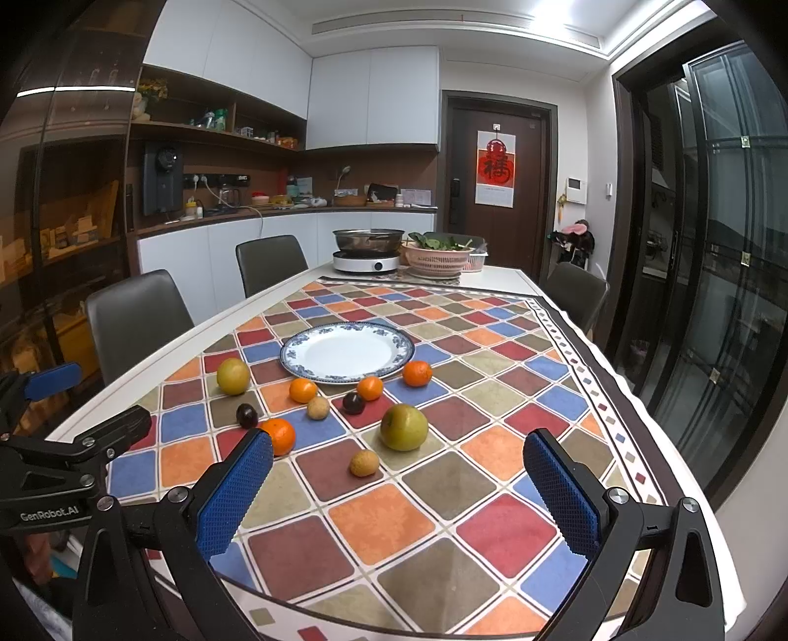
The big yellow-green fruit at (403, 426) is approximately 4.8 cm in width.
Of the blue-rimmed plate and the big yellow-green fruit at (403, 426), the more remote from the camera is the blue-rimmed plate.
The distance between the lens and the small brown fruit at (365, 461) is 26.1 cm.
